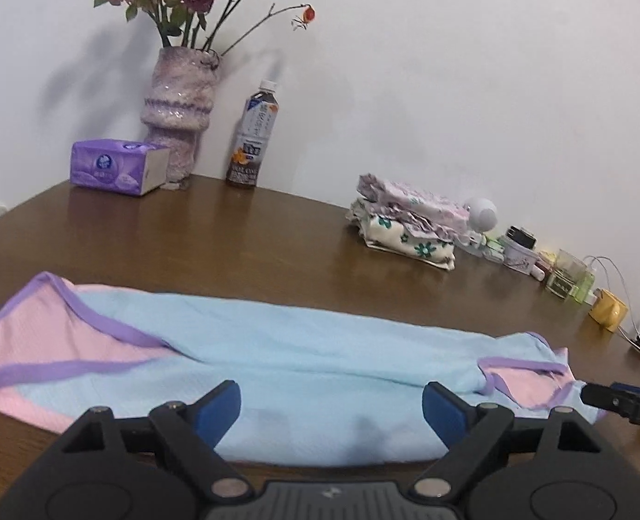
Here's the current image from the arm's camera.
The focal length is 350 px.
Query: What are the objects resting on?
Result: a brown wooden table
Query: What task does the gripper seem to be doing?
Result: folding a cloth
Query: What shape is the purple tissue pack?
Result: a rectangular block
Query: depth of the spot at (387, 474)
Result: Close to 6 inches.
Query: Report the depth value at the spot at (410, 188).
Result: 21 inches, roughly.
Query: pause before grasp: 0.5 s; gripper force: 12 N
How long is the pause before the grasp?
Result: The pause before the grasp is 0.5 s.
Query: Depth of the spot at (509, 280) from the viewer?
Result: Close to 26 inches.
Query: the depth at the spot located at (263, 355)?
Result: That's 9 inches.
